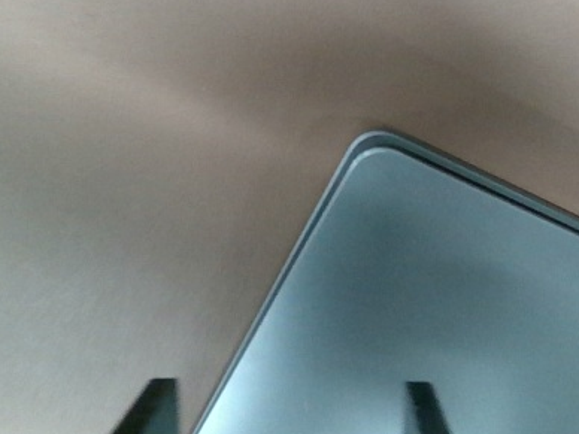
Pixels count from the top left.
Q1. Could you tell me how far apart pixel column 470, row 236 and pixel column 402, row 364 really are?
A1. 2.4 in

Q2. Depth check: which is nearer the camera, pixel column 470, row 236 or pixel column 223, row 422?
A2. pixel column 470, row 236

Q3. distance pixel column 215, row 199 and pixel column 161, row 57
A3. 1.9 in

